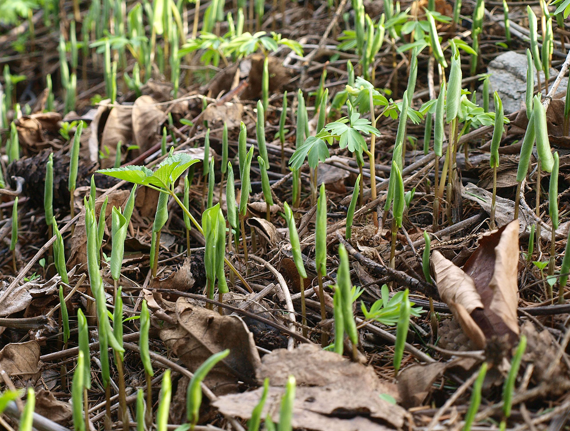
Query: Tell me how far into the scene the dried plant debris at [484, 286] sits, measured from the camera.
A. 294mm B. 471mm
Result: B
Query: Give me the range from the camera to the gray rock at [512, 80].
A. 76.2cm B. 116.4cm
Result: A
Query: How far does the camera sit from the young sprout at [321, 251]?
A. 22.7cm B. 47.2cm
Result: B
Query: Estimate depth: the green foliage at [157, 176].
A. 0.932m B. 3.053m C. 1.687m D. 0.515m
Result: D
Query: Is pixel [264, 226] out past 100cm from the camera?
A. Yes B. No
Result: B
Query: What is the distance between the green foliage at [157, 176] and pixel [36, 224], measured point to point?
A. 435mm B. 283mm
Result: B
